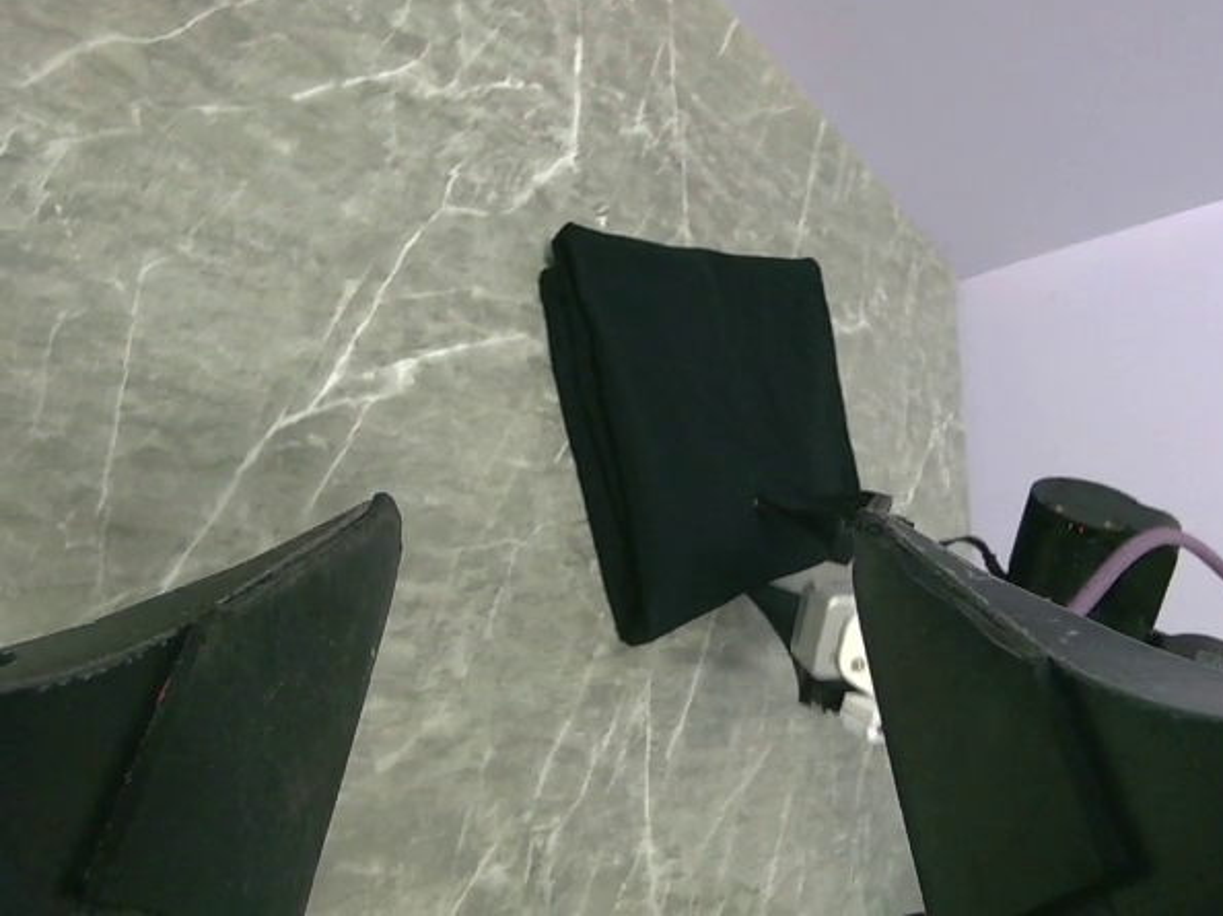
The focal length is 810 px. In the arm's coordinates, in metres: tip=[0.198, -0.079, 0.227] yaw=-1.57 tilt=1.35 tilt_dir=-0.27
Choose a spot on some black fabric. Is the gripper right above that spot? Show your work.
Black fabric: pixel (692, 359)
Spot straight below the gripper: (163, 604)
Gap right in the picture ≈ 0.286 m
Gap up in the picture ≈ 0.191 m
Picture right, in the arm's axes = (cos(yaw), sin(yaw)) = (cos(-1.57), sin(-1.57)) = (0.001, -1.000)
Picture up, in the arm's axes = (-sin(yaw), cos(yaw)) = (1.000, 0.001)
Move = gap right × picture right + gap up × picture up = 0.286 × (0.001, -1.000) + 0.191 × (1.000, 0.001) = (0.191, -0.286) m
Target = tip + move = (0.198, -0.079) + (0.191, -0.286) = (0.389, -0.365) m
Length of the move = √(0.191² + (-0.286)²) = 0.344 m
Lined up (within 0.02 m)? 0.344 ≥ 0.02, so no
